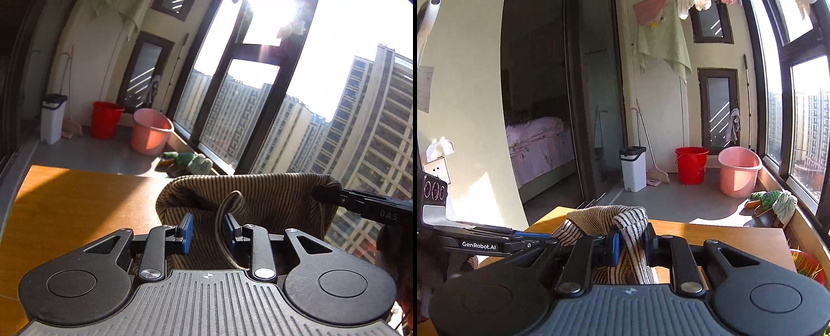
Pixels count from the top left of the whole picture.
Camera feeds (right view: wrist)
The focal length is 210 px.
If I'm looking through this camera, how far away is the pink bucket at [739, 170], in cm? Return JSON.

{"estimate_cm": 147.4}

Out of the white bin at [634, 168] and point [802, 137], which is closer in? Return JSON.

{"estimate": "point [802, 137]"}

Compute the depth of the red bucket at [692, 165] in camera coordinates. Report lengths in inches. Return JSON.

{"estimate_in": 74.0}

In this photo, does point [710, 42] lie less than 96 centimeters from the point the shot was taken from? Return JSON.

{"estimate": false}

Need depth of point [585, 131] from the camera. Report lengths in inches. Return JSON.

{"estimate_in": 60.3}

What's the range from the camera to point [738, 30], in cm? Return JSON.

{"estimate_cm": 159.3}

